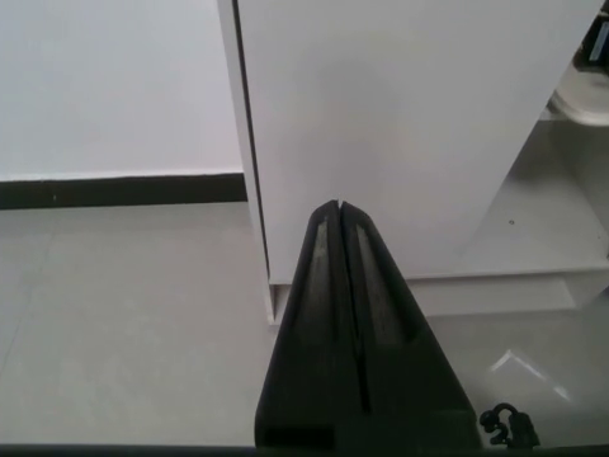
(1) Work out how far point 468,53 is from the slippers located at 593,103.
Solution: approx 7 inches
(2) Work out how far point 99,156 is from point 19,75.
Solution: approx 5 inches
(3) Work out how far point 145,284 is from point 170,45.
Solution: approx 13 inches
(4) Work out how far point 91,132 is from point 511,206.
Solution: approx 22 inches
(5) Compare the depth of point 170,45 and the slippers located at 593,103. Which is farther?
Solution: The more distant is point 170,45.
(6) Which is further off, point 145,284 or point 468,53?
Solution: point 145,284
